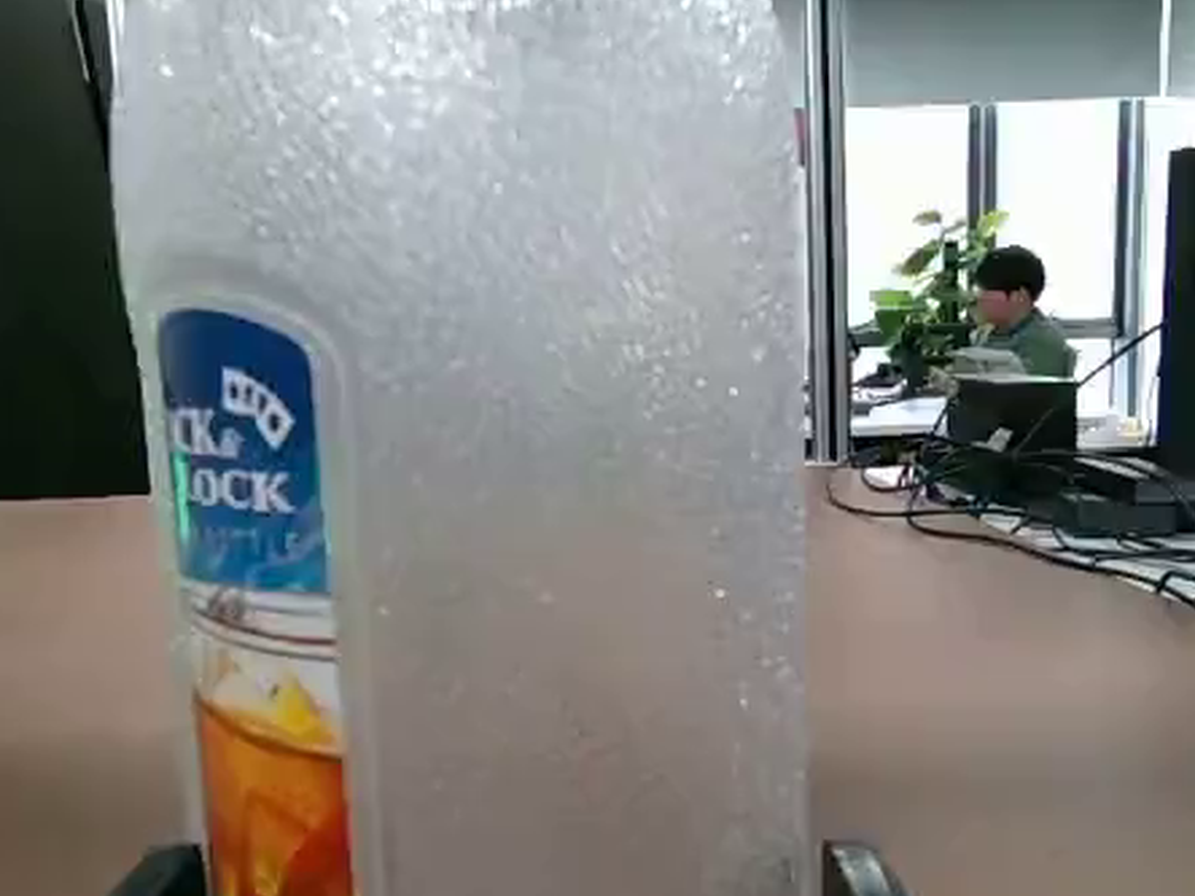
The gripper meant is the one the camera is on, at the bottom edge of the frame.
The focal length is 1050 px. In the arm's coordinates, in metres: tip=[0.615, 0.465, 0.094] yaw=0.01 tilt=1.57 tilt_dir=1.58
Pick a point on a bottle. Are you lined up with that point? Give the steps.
Bottle: pixel (553, 512)
Spot straight below the gripper: below the picture
Error right in the picture ≈ 0.008 m
Error up in the picture ≈ -0.034 m (measured in the arm's xy plane; from this camera angle, the point appears above the landing spot)
Picture right, in the arm's axes = (cos(yaw), sin(yaw)) = (cos(0.01), sin(0.01)) = (1.000, 0.010)
Picture up, in the arm's axes = (-sin(yaw), cos(yaw)) = (-0.010, 1.000)
Move = error right * picture right + error up * picture up = 0.008 * (1.000, 0.010) + (-0.034) * (-0.010, 1.000) = (0.008, -0.034) m
Target = tip + move = (0.615, 0.465) + (0.008, -0.034) = (0.623, 0.431) m
Length of the move = sqrt(0.008^2 + (-0.034)^2) = 0.035 m
Lined up (within 0.02 m)? 0.035 >= 0.02, so no
